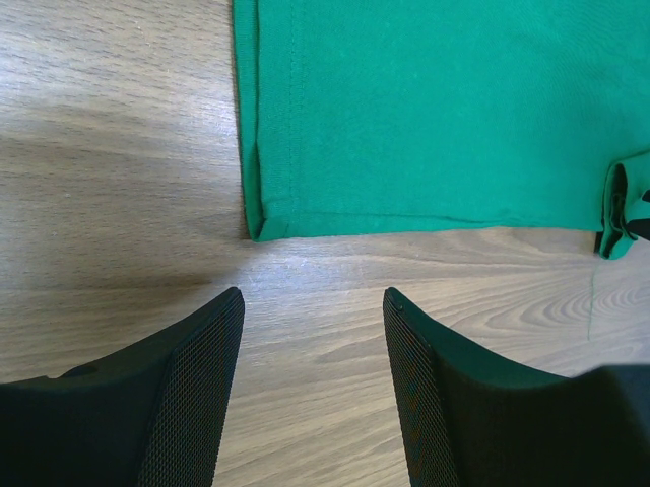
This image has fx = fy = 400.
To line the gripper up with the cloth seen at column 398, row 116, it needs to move 4.1 centimeters right.
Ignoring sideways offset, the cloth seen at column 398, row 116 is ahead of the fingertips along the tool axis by 9.3 centimeters.
